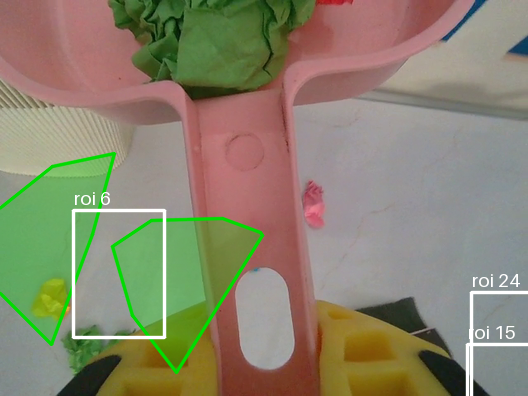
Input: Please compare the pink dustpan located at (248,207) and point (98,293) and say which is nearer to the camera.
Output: The pink dustpan located at (248,207) is closest.
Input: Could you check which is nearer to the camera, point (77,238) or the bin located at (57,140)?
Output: The bin located at (57,140) is nearer.
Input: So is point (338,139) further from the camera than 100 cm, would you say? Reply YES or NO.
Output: NO
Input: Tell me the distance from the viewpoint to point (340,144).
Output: I'd say 58.9 cm.
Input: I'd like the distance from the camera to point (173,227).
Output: 47.6 cm from the camera.
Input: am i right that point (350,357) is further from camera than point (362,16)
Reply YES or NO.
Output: NO
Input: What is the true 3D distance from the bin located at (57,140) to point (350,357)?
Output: About 37.9 cm, straight-line.
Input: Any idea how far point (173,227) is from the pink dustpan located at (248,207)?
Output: That's roughly 41.9 cm.
